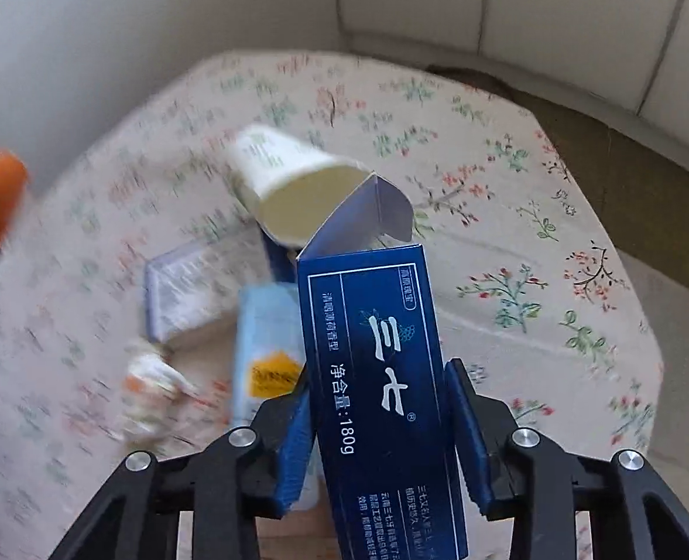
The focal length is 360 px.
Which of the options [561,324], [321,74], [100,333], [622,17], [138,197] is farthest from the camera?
[622,17]

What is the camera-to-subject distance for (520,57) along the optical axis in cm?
63.6

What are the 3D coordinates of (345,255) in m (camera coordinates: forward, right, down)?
(0.113, 0.000, -0.008)

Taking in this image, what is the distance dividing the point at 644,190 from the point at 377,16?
766mm

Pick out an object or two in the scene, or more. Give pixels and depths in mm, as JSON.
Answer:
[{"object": "flat printed packet", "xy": [187, 293], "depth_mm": 203}, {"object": "dark blue carton", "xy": [380, 392], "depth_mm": 102}, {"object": "crumpled wrapper", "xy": [149, 381], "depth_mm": 170}]

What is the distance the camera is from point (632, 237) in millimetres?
491

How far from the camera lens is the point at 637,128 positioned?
574mm

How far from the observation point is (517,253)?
21.2 cm

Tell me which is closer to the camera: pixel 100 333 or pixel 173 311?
pixel 173 311

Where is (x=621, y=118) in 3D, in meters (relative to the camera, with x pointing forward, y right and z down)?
(0.588, 0.624, -0.380)

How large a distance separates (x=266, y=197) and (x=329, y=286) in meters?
0.072

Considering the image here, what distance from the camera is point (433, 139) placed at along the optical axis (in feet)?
0.870

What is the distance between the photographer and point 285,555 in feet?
0.457

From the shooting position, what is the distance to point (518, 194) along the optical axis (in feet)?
0.779

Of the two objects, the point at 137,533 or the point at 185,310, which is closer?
the point at 137,533

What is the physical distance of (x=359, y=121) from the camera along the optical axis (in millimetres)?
282

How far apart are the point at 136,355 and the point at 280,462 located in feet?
0.504

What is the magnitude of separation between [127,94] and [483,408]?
669mm
